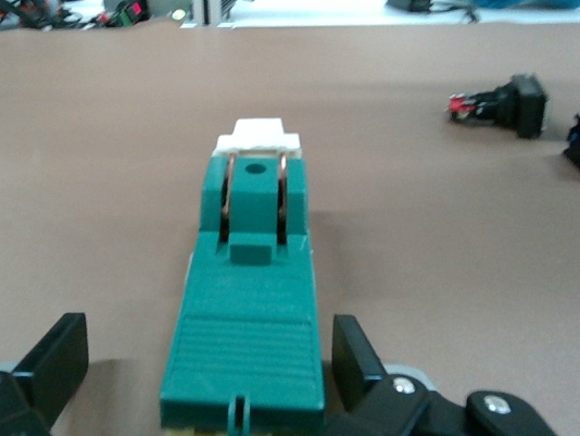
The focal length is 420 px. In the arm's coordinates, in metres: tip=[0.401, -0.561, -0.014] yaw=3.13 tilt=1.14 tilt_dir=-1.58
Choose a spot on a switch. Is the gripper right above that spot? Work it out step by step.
Switch: at (250, 273)
Spot straight below the gripper: (209, 339)
Offset right in the picture ~ 0.016 m
Offset up in the picture ~ -0.003 m
Picture right, in the arm's axes = (cos(yaw), sin(yaw)) = (cos(3.13), sin(3.13)) = (-1.000, 0.012)
Picture up, in the arm's axes = (-sin(yaw), cos(yaw)) = (-0.012, -1.000)
Move = offset right * picture right + offset up * picture up = 0.016 * (-1.000, 0.012) + (-0.003) * (-0.012, -1.000) = (-0.016, 0.003) m
Goal = tip + move = (0.401, -0.561) + (-0.016, 0.003) = (0.385, -0.558) m
Length of the move = sqrt((-0.016)**2 + 0.003**2) = 0.016 m
Lined up (within 0.02 m)? 0.016 < 0.02, so yes
